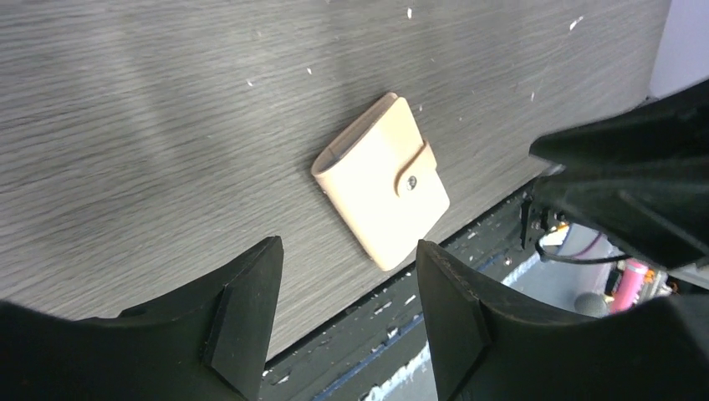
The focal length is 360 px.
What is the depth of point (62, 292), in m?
0.155
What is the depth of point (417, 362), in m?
0.366
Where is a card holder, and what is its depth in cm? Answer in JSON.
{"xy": [373, 170], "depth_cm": 21.9}
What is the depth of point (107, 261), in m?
0.162
